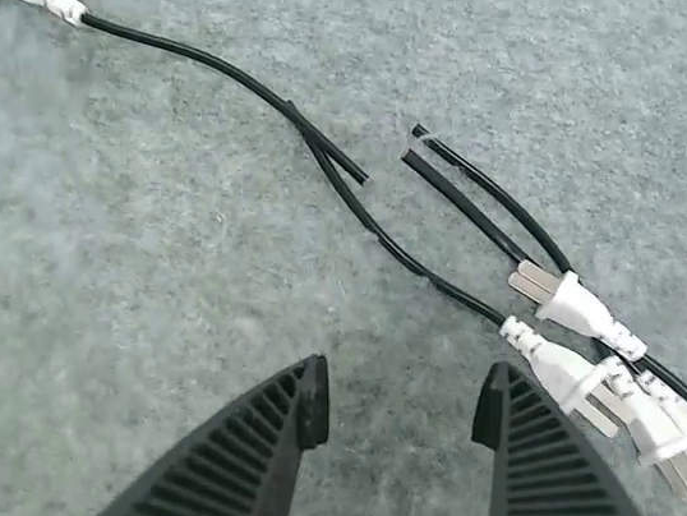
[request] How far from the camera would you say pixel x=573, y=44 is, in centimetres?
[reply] Around 29.1 centimetres.
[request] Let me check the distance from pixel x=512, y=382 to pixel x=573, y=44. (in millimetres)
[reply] It's about 235 millimetres.
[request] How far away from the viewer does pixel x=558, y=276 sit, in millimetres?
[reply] Close to 226 millimetres.
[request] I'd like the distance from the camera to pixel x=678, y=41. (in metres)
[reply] Maybe 0.308 metres.
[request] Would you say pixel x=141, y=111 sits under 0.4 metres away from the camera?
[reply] yep
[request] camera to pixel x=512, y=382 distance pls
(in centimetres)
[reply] That's 11.7 centimetres.
